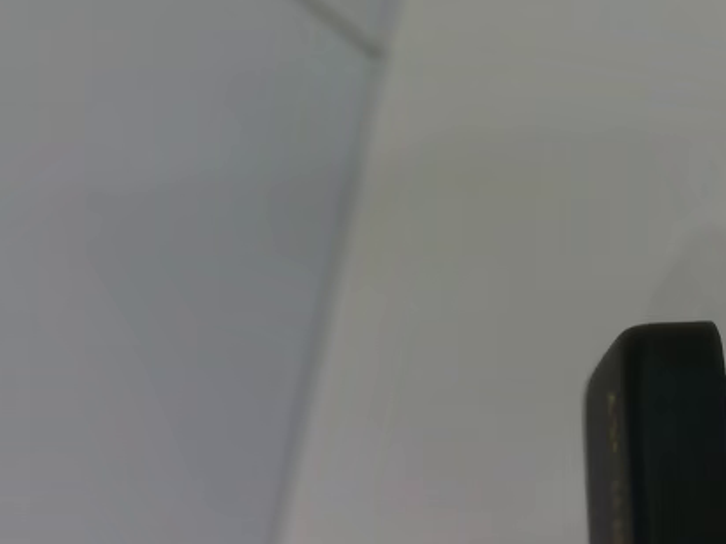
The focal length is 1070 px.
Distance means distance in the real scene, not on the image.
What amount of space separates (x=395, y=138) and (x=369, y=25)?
5.7 cm

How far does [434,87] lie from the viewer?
45.1 cm

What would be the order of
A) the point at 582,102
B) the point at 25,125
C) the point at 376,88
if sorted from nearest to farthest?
the point at 25,125 < the point at 582,102 < the point at 376,88

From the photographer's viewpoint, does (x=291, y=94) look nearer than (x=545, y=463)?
No

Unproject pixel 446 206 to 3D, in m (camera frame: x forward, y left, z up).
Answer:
(0.425, -0.033, 0.026)

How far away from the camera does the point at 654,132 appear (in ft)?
1.23

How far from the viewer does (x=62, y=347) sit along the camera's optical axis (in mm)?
351

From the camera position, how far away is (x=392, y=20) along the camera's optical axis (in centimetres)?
48.8

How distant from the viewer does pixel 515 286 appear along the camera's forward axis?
1.289 ft

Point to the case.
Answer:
(674,492)

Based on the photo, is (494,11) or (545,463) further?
(494,11)

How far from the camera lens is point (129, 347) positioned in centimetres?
37.6

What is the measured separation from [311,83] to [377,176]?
1.92 inches

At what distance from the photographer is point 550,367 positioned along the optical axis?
14.74 inches

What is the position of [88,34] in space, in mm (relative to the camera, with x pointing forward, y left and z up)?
(348, 88, 77)

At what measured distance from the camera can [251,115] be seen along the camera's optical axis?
0.42m

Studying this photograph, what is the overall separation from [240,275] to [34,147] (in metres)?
0.11
